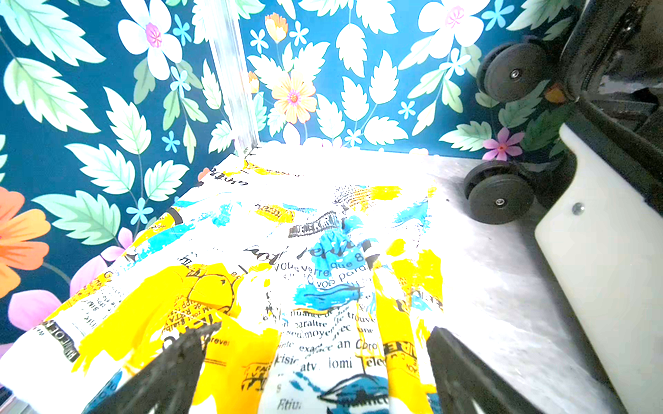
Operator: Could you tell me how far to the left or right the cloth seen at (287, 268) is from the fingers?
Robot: left: 0.025 meters
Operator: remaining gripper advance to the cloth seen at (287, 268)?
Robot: 0.095 meters
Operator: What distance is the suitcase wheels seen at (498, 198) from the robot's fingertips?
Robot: 0.265 meters
